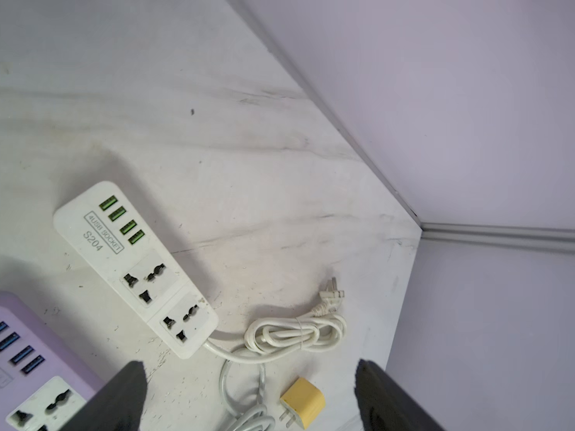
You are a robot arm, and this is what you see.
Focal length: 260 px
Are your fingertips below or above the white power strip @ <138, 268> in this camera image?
Below.
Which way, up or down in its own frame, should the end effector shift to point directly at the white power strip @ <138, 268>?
down
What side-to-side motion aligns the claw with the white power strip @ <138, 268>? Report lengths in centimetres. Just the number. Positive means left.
+9.5
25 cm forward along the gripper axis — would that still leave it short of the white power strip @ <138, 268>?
No.
